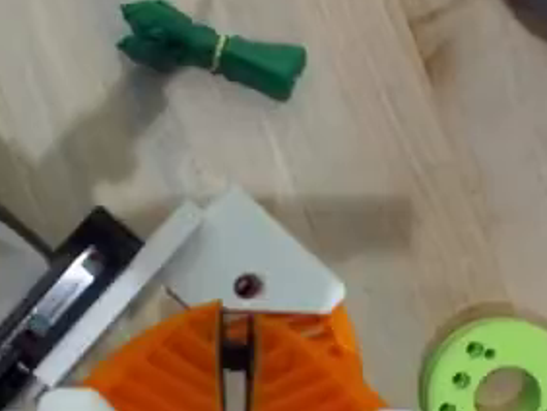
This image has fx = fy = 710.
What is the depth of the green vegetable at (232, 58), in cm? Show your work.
Physical size ≈ 9.2 cm
Edges: (125, 23), (295, 79)
Size in the image = √((295 − 125)² + (79 − 23)²) = 179 px
Depth = focal length × physical size / size in the image = 710 × 9.2 / 179 = 36.5 cm
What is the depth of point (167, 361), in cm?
15.3
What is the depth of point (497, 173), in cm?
40.1
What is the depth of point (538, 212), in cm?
40.4
